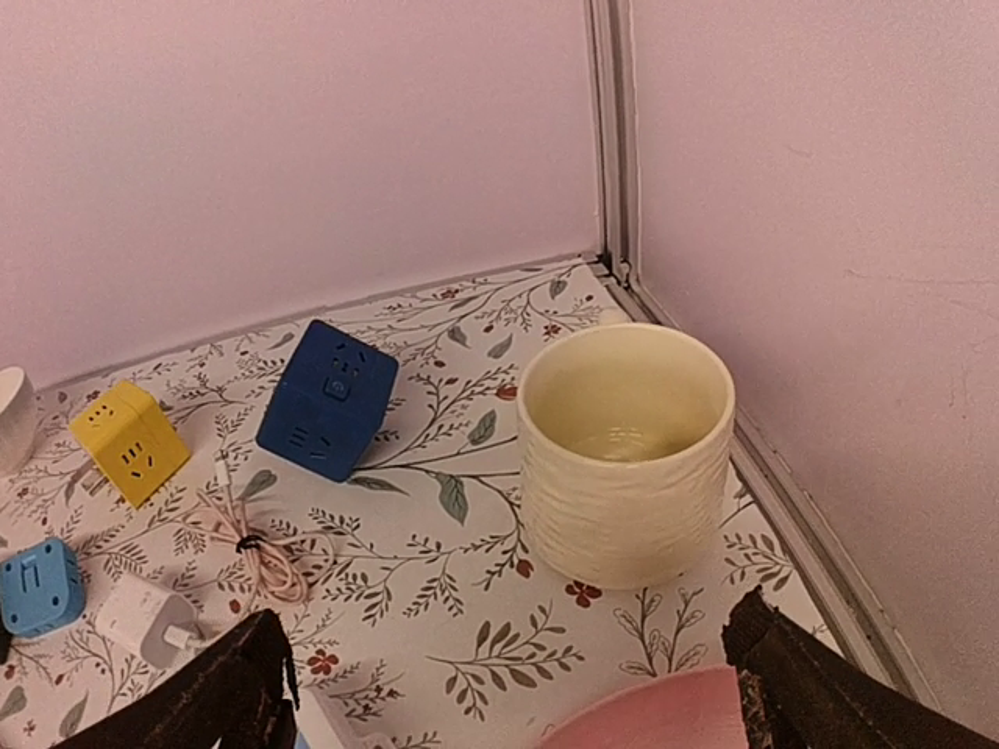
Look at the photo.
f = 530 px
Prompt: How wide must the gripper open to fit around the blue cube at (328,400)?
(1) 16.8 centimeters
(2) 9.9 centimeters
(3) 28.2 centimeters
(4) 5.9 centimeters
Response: (4)

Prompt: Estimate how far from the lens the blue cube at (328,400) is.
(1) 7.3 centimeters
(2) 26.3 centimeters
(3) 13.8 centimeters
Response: (2)

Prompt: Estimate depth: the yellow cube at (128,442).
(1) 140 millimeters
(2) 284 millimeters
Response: (2)

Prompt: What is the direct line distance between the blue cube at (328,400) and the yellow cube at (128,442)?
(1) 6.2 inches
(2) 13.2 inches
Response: (1)

